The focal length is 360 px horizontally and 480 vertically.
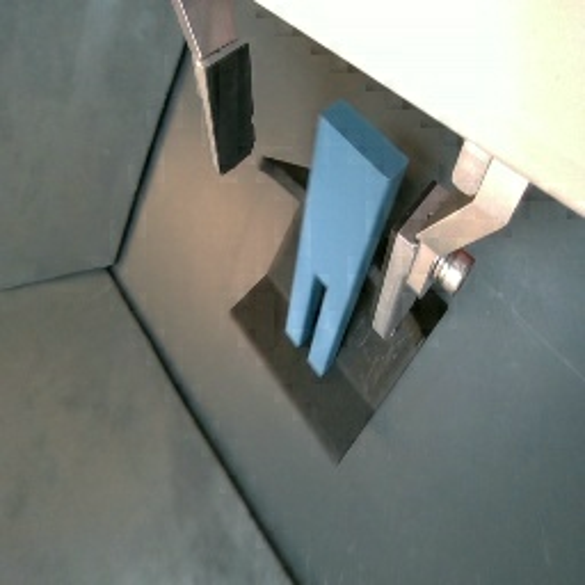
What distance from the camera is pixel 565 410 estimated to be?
20.6cm

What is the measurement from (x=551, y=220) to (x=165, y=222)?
326mm

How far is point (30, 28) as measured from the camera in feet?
1.025

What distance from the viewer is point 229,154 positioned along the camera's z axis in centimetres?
15.3

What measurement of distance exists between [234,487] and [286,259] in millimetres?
177

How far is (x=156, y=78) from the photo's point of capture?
0.337 metres

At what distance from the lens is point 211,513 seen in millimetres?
334

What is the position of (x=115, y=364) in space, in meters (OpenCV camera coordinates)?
(-0.185, 0.059, 0.386)

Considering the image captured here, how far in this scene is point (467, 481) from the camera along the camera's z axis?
239 mm

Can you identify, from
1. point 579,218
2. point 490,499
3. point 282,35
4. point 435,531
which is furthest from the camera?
point 282,35

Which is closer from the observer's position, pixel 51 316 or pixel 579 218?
pixel 579 218

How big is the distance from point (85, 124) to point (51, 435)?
0.782 feet

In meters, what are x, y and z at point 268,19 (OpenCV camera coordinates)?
(-0.014, -0.166, 0.286)

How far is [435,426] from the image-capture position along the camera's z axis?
0.809 ft

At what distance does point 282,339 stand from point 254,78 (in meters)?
0.164

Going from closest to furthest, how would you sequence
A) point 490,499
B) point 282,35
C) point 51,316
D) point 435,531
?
point 490,499
point 435,531
point 282,35
point 51,316

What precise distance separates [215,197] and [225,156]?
0.186 meters

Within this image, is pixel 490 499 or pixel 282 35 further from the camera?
pixel 282 35

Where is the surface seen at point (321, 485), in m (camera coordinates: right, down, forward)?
(0.030, 0.123, 0.301)

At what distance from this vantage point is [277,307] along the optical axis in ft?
0.952

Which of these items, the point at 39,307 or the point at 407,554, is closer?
the point at 407,554

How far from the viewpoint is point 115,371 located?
0.383 metres

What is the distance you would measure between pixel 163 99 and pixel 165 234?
10.0 cm
